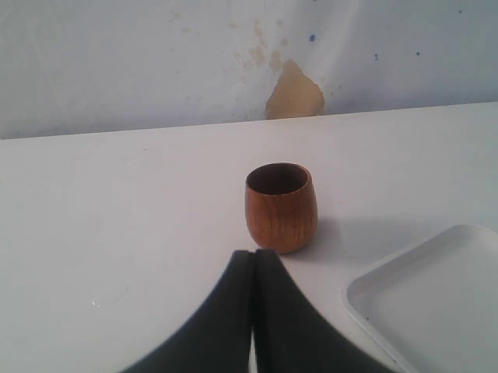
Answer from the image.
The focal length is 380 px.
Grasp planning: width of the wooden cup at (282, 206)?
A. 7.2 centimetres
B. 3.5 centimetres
A.

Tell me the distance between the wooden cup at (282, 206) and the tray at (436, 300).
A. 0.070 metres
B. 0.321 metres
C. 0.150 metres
C.

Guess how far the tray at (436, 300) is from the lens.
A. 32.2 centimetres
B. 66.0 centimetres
A.

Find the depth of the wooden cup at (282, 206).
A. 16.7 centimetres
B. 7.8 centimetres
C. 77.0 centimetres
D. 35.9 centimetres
D.

